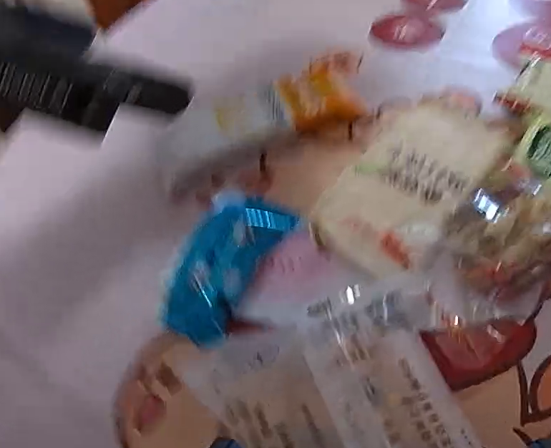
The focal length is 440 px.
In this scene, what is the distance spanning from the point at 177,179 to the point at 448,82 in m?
0.17

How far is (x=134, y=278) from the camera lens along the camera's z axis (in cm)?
21.8

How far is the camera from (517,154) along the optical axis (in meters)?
0.19

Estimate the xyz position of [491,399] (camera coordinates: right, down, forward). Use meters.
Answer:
(0.083, 0.067, 0.145)

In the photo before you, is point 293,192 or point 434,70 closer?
point 293,192

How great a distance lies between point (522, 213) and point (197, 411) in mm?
158

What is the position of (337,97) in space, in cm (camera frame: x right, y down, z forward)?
(3.1, -7.2, 23.8)

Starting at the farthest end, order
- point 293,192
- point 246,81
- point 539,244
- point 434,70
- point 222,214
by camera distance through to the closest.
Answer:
point 246,81
point 434,70
point 293,192
point 222,214
point 539,244

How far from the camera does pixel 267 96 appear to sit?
0.25 metres

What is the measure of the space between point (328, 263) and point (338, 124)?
0.09m

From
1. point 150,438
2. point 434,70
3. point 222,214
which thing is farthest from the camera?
point 434,70

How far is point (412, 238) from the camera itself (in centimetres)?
17.8

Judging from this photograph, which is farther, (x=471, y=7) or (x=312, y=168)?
(x=471, y=7)

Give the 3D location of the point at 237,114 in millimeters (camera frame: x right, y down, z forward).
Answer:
(-24, -63, 245)

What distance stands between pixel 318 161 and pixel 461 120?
0.259ft

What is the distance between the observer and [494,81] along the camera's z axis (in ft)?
0.81

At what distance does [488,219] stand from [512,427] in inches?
3.35

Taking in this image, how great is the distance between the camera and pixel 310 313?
6.91 inches

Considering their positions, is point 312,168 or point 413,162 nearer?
point 413,162

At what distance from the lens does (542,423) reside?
0.13 meters

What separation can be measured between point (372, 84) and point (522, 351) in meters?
0.18

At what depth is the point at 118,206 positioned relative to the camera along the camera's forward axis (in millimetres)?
252

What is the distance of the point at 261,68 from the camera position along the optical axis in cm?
29.7
